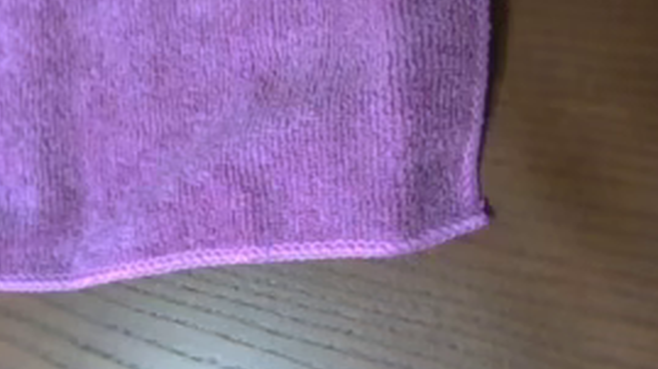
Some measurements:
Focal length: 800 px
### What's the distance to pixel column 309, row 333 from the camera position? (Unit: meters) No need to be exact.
about 0.22 m

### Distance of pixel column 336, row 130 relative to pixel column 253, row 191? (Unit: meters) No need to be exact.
about 0.03 m

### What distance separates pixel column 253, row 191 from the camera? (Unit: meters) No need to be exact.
about 0.22 m

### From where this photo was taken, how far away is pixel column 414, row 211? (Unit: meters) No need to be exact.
about 0.21 m

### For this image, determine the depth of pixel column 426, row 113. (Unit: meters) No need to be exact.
about 0.21 m

